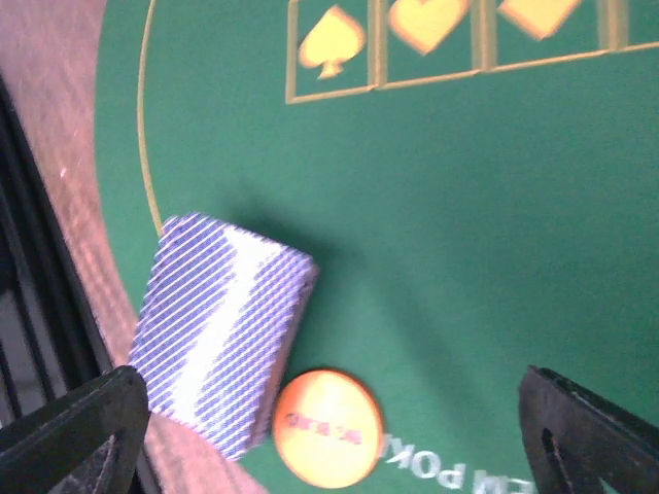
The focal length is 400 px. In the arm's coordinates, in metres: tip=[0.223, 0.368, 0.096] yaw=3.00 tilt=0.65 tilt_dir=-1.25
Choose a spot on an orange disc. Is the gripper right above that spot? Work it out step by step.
Orange disc: pixel (327, 429)
Going straight down, the gripper lands at: (394, 353)
Offset right in the picture ≈ -0.029 m
Offset up in the picture ≈ -0.033 m
Picture right, in the arm's axes = (cos(yaw), sin(yaw)) = (cos(3.00), sin(3.00)) = (-0.990, 0.141)
Picture up, in the arm's axes = (-sin(yaw), cos(yaw)) = (-0.141, -0.990)
Move = offset right × picture right + offset up × picture up = -0.029 × (-0.990, 0.141) + (-0.033) × (-0.141, -0.990) = (0.033, 0.029) m
Target = tip + move = (0.223, 0.368) + (0.033, 0.029) = (0.256, 0.397) m
Distance to move = √(0.033² + 0.029²) = 0.044 m
Lined up (within 0.02 m)? 0.044 ≥ 0.02, so no
